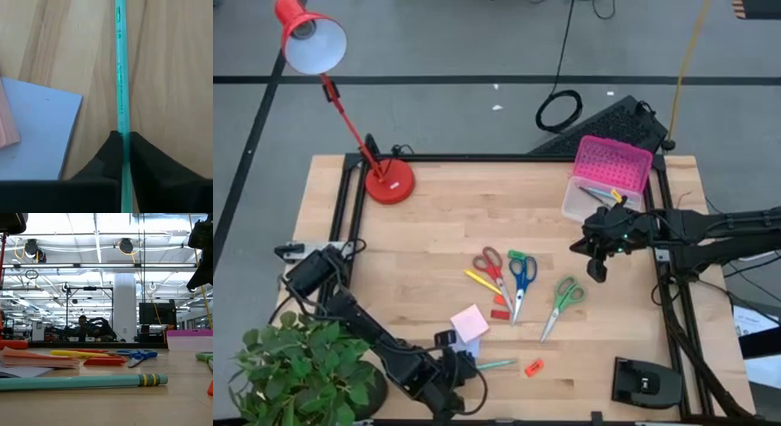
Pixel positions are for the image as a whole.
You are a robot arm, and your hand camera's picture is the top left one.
Kindly provide the distance between the teal pencil @ (120,89) and the surface at (66,137).
Answer: 41mm
What's the range from the camera to the teal pencil @ (120,89)?
Answer: 109mm
Distance, the surface at (107,120) to the surface at (35,36)?
Answer: 68mm
Find the depth of the surface at (35,36).
Answer: 118mm
Quick one: depth of the surface at (66,137)?
Answer: 107mm
